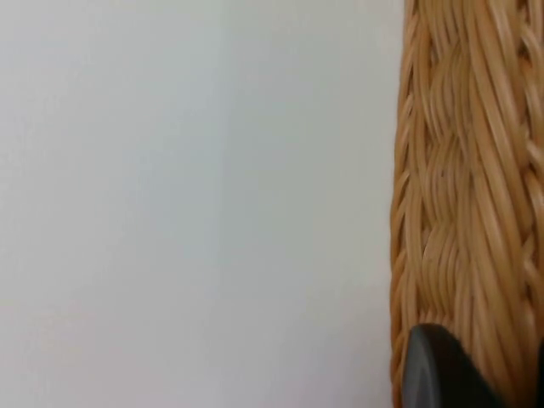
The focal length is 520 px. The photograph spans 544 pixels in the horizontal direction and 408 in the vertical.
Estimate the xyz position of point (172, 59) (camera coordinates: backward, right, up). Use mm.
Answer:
(-150, -29, 44)

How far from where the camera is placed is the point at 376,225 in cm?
17.3

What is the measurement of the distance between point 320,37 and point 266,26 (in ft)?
0.063

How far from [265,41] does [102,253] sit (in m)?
0.081

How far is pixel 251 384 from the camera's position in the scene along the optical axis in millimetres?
153

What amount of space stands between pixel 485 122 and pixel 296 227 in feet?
0.215

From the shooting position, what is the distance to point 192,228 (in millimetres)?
149

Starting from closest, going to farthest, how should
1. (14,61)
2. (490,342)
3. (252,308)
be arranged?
(490,342) < (14,61) < (252,308)

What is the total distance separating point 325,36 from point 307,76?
16mm

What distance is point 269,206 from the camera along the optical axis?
159mm

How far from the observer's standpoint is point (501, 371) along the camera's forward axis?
107 mm

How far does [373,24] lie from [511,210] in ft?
0.316

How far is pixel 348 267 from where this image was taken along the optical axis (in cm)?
16.8

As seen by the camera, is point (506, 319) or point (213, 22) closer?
point (506, 319)

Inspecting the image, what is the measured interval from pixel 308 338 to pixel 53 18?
11.5 cm

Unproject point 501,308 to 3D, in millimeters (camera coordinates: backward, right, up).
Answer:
(-105, 45, -19)

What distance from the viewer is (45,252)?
133mm

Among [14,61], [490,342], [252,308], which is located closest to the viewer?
[490,342]

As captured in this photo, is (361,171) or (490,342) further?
(361,171)

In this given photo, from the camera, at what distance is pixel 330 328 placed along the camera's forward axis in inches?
6.46

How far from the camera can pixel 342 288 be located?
167 mm

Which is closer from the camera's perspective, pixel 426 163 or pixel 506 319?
pixel 506 319

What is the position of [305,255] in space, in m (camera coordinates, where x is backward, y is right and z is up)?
(-0.163, 0.010, -0.013)
